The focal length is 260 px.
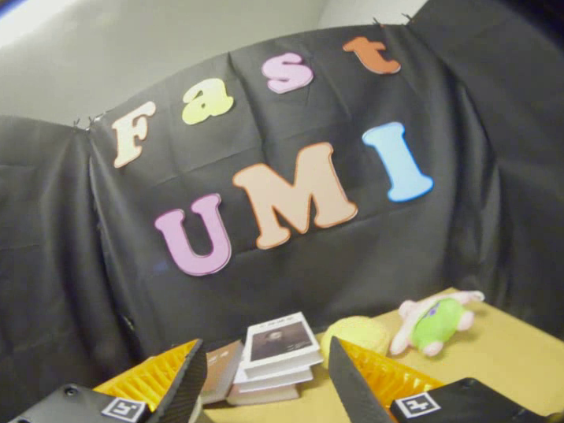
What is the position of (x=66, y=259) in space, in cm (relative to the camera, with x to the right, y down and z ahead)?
(-89.5, 19.2, 78.1)

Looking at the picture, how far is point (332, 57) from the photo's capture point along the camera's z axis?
34.73 inches

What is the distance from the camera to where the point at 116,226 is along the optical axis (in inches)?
39.09

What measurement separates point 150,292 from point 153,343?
11.00 inches

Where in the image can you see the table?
[494, 359]

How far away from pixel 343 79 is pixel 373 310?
993 millimetres

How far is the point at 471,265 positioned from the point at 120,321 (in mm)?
1421

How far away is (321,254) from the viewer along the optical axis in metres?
0.877

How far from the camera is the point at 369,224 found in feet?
2.757

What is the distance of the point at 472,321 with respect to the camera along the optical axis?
0.363m

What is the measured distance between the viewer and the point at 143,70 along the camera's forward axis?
1.124 metres

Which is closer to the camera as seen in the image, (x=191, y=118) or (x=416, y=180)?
(x=416, y=180)

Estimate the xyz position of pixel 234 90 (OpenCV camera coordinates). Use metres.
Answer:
(-0.188, -0.579, 0.951)

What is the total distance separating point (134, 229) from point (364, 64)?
1266mm

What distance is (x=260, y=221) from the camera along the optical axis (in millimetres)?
922

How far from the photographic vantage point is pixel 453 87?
2.500 ft

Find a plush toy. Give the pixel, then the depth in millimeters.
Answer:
(435,320), 406 millimeters

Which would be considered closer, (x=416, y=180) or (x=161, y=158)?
(x=416, y=180)
